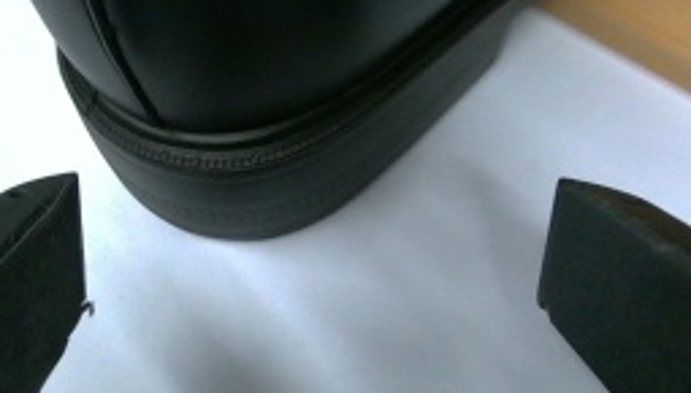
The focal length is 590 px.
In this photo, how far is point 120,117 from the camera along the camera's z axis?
0.111 meters

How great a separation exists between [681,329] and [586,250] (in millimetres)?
17

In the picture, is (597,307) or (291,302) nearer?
(597,307)

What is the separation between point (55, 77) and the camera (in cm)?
15.5

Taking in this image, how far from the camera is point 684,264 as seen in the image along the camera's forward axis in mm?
75

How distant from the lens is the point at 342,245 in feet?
0.445

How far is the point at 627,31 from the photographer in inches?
6.15

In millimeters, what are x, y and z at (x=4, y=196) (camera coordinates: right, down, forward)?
(-48, 0, 77)

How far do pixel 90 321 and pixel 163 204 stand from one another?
31 millimetres

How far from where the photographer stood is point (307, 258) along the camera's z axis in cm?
13.4

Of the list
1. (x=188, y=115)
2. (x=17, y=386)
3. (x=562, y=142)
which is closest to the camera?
(x=17, y=386)

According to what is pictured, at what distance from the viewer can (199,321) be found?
0.127 metres

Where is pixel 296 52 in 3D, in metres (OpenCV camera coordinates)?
(-0.008, -0.024, 0.099)

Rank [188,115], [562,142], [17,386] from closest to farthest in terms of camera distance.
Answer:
[17,386] < [188,115] < [562,142]

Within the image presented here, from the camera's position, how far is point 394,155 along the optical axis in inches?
5.61

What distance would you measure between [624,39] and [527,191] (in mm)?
50

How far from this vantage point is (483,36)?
138 mm

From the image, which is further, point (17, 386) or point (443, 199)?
point (443, 199)

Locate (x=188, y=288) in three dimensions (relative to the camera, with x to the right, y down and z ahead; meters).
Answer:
(-0.035, 0.021, 0.130)

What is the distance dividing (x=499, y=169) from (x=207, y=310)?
75 mm

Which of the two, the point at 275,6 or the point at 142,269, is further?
the point at 142,269
